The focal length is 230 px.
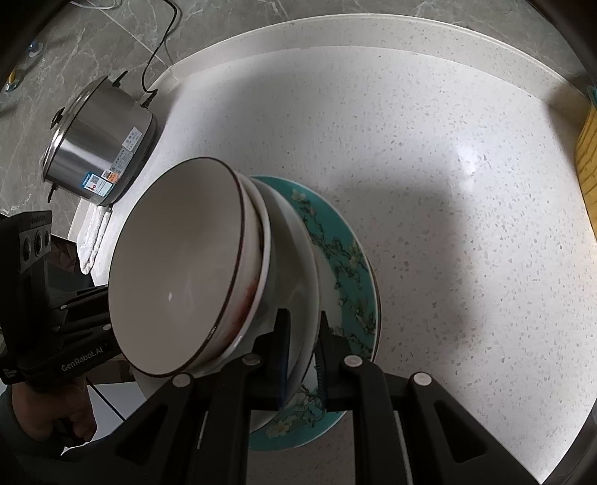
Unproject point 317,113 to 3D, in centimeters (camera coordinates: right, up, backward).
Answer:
(2.0, 16.2, -21.7)

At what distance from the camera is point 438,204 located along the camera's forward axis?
0.152 meters

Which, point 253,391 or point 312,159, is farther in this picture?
point 312,159

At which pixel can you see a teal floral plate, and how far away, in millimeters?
(347, 257), 122 millimeters

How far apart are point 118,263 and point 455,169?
0.889 feet

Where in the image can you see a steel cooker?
(101, 146)

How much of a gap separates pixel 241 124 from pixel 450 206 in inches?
10.46

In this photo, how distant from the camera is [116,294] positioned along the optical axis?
0.117m

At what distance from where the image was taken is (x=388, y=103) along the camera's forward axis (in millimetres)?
187

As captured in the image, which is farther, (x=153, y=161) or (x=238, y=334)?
(x=153, y=161)

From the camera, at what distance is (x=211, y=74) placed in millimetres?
374

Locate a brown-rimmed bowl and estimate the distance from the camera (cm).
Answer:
[175, 269], 14.7 cm

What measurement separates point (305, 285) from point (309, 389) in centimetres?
7.6

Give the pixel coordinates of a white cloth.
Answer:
[93, 239]

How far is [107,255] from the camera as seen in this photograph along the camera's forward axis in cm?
33.3

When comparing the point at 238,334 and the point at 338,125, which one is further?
the point at 338,125

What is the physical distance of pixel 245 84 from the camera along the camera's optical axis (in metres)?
0.295

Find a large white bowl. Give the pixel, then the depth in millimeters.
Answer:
[299, 269], 111 millimeters

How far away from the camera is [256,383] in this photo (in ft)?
0.227

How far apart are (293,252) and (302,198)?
42mm

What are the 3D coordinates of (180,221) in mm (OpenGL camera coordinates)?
(-80, 25, -137)

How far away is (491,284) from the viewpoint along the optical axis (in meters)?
0.124
